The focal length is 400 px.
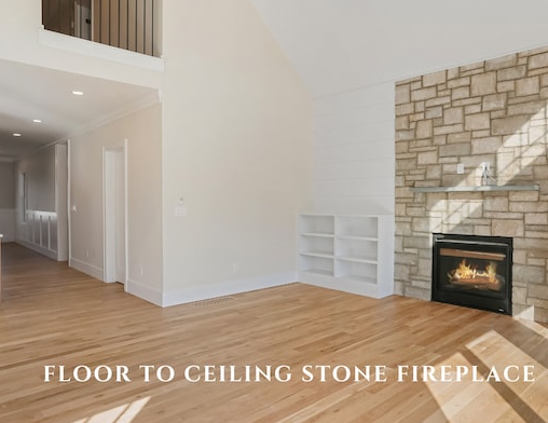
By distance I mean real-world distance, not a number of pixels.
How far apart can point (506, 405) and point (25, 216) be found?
12.1 meters

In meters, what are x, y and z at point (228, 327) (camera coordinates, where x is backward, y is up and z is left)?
(-4.17, -1.19, 0.47)

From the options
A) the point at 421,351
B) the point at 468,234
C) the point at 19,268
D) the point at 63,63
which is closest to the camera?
the point at 421,351

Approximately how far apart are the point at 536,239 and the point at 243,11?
4.80 m

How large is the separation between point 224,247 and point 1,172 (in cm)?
1030

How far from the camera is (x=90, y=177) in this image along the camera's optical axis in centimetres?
697

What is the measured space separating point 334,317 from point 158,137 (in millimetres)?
3026

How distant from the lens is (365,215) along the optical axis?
571 cm

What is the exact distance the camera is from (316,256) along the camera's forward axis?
6.45 meters

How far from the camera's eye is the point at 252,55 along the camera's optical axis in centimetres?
589

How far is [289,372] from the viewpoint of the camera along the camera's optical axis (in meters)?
3.06

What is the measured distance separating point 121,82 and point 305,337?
134 inches

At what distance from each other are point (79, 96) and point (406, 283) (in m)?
4.98

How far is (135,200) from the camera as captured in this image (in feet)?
18.2

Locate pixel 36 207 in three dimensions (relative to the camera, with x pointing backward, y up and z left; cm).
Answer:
(-1043, 10, 603)

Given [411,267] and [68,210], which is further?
[68,210]

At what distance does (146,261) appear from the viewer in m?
5.35

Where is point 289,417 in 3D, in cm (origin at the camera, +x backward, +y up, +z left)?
(-244, -124, -10)

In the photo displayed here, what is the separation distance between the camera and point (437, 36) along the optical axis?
482cm

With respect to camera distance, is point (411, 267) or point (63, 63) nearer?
point (63, 63)

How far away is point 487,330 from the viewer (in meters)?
4.02

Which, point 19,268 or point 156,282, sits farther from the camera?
point 19,268

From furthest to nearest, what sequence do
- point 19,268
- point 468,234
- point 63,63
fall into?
1. point 19,268
2. point 468,234
3. point 63,63
